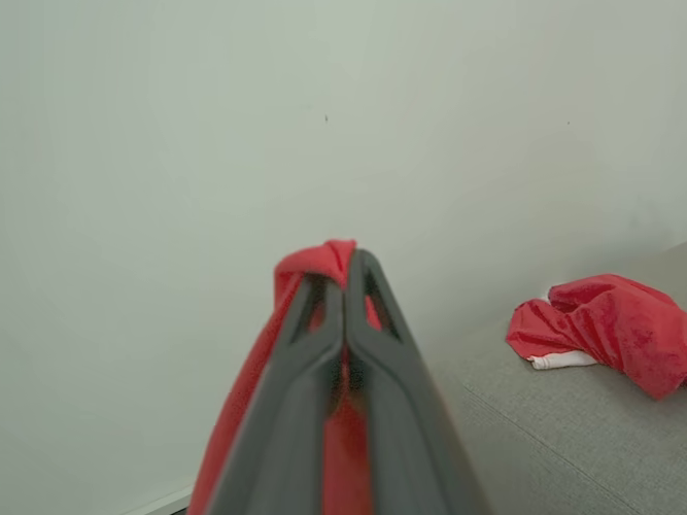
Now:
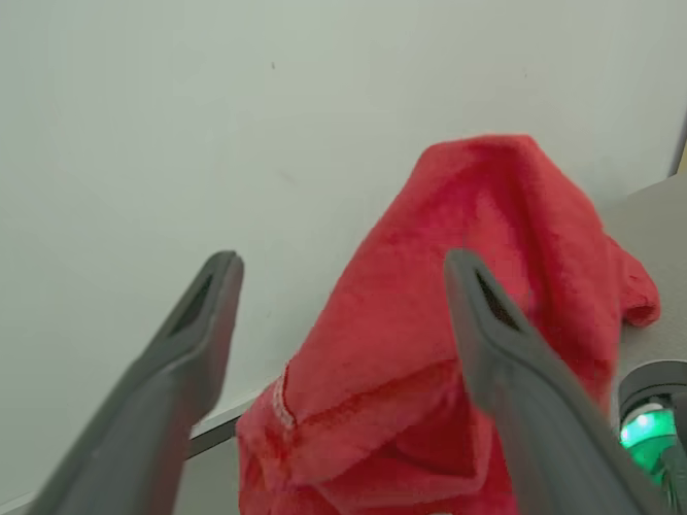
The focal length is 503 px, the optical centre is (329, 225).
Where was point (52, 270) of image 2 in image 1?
[113, 305]
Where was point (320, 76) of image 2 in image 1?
[371, 121]
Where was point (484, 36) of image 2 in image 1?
[531, 80]
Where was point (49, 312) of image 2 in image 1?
[108, 346]
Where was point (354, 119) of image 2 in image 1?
[403, 162]
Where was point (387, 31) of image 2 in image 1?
[436, 76]
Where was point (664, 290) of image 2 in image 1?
out of view
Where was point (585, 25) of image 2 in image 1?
[631, 67]
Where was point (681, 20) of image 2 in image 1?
out of view
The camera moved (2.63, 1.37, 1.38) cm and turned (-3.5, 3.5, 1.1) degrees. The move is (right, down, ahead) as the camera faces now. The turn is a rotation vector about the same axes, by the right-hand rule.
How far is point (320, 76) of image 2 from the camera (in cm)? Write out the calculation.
Same point in image 1: (371, 121)
Lens distortion: small
With the camera's turn undone = (371, 121) rotated by (3.5, -3.5, -1.1) degrees = (338, 88)
Shift in x = 338 − 320 = 18 px
Pixels from centre = 338 − 329 = 9 px
Depth = (focal length × move right − pixels from centre × move ahead) ÷ shift = (503 × 2.63 − 9 × 1.38) ÷ 18 = (1322.89 − 12.42) ÷ 18 = 1310.47 ÷ 18 = 72.8 cm
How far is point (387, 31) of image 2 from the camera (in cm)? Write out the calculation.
Same point in image 1: (436, 76)
Lens distortion: small
With the camera's turn undone = (436, 76) rotated by (3.5, -3.5, -1.1) degrees = (403, 42)
Shift in x = 403 − 387 = 16 px
Pixels from centre = 403 − 329 = 74 px
Depth = (focal length × move right − pixels from centre × move ahead) ÷ shift = (503 × 2.63 − 74 × 1.38) ÷ 16 = (1322.89 − 102.12) ÷ 16 = 1220.77 ÷ 16 = 76.3 cm
